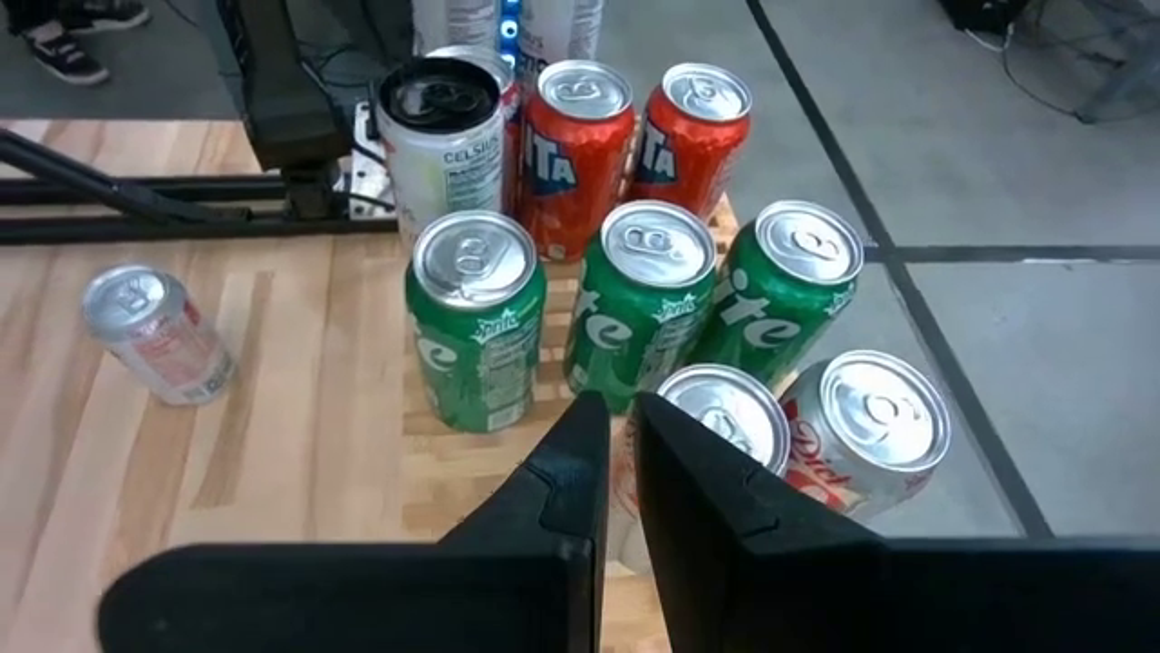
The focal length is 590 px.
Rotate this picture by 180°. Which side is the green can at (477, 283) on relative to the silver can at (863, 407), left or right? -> right
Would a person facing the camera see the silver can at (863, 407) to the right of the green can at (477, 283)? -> no
